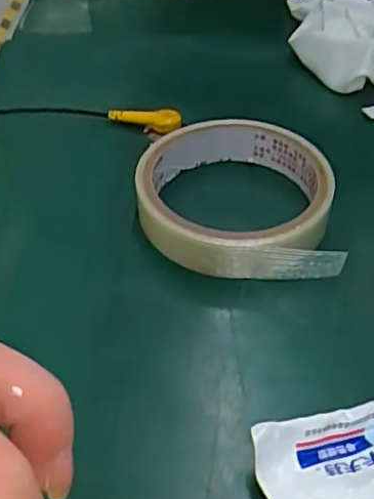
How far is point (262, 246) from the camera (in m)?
0.283
